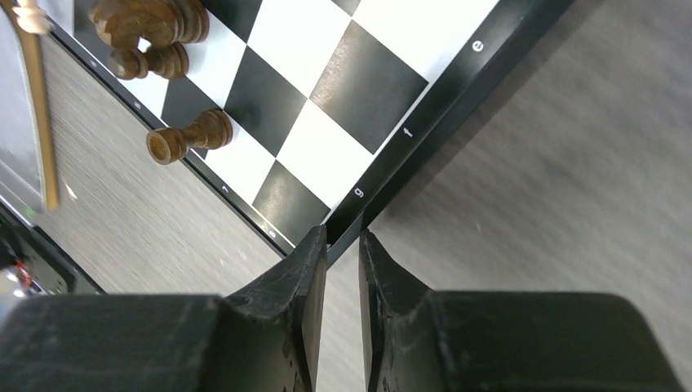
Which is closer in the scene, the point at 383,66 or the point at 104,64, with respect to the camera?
the point at 383,66

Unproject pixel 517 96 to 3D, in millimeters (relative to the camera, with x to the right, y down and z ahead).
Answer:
(53, -31, 110)

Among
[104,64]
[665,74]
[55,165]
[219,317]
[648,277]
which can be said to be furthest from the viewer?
[55,165]

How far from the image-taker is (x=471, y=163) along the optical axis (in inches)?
4.98

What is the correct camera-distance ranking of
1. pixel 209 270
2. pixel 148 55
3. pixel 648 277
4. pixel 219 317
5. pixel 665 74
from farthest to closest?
pixel 209 270 > pixel 148 55 > pixel 648 277 > pixel 665 74 > pixel 219 317

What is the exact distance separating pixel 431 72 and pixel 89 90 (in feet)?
0.70

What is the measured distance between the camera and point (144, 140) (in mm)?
211

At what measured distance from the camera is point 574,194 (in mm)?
116

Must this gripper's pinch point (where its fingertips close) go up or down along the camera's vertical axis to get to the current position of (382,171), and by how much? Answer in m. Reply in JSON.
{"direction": "up", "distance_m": 0.027}

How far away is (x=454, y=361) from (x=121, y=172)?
0.27 m

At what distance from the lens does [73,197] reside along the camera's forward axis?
0.951 ft

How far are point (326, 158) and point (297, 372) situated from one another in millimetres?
88

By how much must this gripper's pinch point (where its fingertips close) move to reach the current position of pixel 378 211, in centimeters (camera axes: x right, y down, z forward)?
(1.6, -1.1, 0.1)

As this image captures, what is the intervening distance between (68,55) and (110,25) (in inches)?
4.49

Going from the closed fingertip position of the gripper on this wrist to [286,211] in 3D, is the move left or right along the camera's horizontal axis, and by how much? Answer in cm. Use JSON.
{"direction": "left", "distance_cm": 2.8}

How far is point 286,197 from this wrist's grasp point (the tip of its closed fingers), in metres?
0.04

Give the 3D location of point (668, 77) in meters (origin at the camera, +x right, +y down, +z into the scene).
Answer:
(0.086, -0.032, 0.093)

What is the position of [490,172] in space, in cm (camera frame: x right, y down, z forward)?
(5.0, -0.9, 12.5)

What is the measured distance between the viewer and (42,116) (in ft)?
0.83

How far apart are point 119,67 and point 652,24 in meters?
0.18

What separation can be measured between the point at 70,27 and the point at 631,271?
11.50 inches

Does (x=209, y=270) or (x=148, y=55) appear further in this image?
(x=209, y=270)

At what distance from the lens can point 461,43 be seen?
0.362 ft

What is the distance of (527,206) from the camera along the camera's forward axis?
4.89 inches

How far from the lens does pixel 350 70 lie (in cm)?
13.0

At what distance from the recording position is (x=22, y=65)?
23.0 cm
